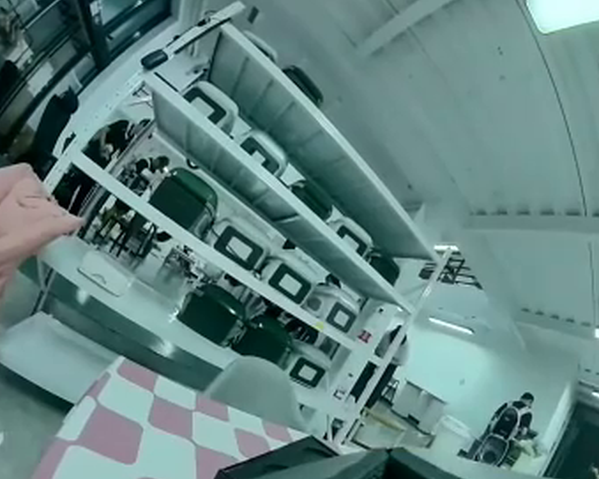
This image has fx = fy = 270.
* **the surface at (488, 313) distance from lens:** 3948 millimetres
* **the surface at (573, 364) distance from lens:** 2451 millimetres
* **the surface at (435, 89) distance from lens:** 1909 millimetres
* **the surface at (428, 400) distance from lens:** 4144 millimetres
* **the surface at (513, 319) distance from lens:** 3085 millimetres
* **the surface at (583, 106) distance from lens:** 1079 millimetres
